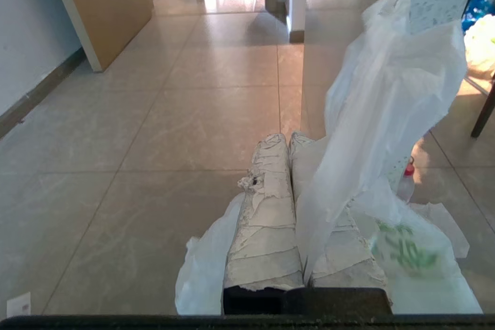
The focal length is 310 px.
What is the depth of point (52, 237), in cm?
91.9
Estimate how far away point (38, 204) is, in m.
1.019
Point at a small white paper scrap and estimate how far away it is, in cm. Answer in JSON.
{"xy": [18, 303], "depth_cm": 77.2}
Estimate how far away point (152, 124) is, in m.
1.341
